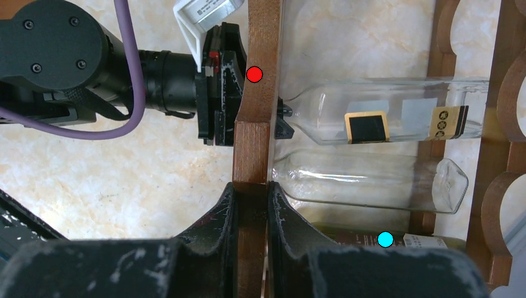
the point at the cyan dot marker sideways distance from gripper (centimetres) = 15.2 to the right
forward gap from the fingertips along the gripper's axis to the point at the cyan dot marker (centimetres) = 4.5
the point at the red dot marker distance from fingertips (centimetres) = 6.0
